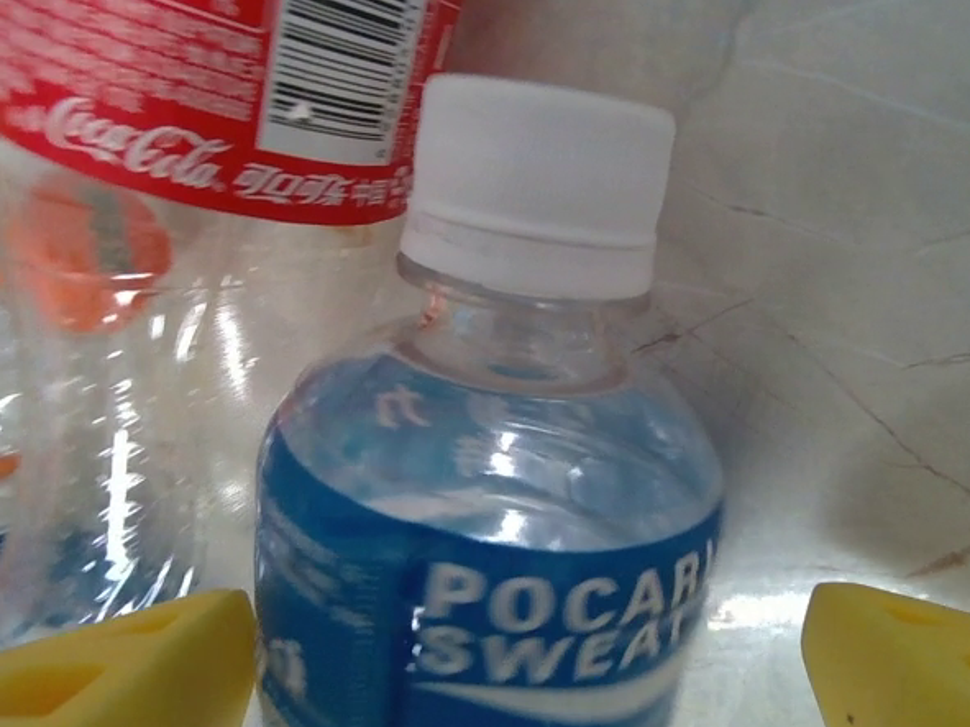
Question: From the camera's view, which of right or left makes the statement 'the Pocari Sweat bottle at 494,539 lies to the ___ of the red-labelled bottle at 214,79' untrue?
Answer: left

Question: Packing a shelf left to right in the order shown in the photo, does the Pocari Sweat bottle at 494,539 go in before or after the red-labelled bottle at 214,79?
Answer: after

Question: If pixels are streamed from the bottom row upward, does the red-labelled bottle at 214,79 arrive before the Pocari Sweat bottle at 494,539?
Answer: no

